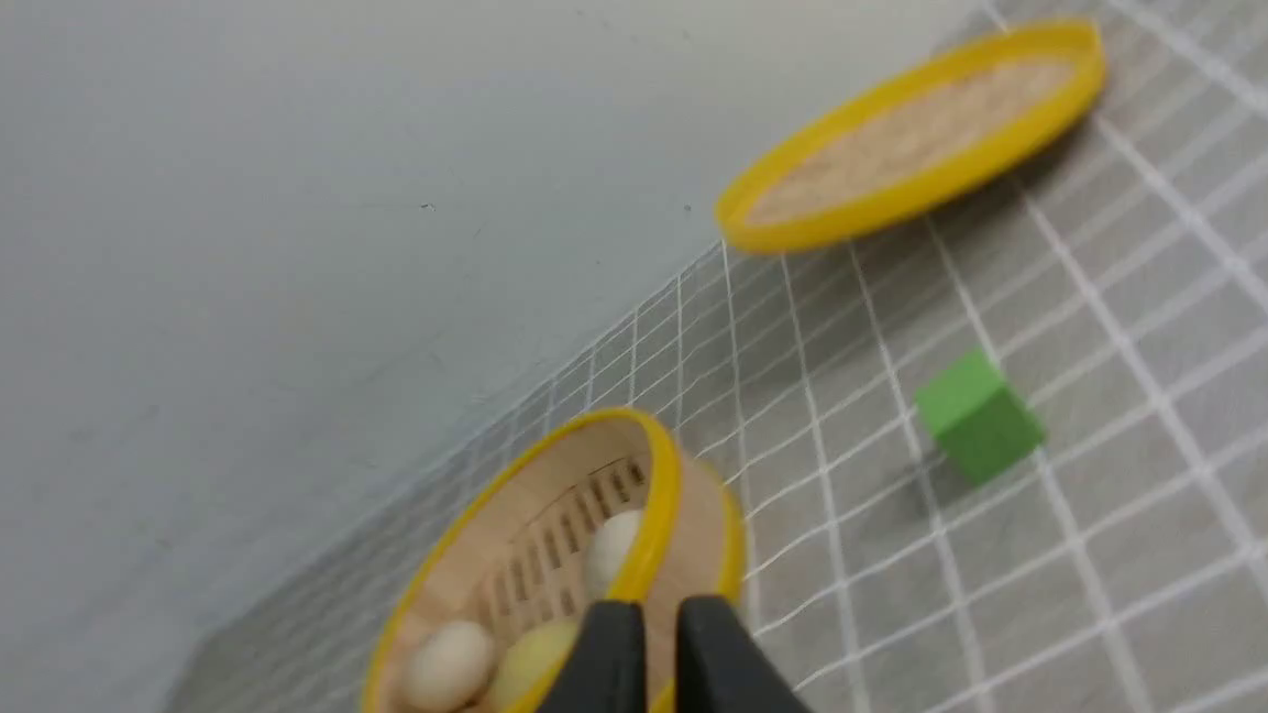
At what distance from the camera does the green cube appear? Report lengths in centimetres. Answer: 40.6
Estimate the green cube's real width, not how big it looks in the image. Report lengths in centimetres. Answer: 3.6
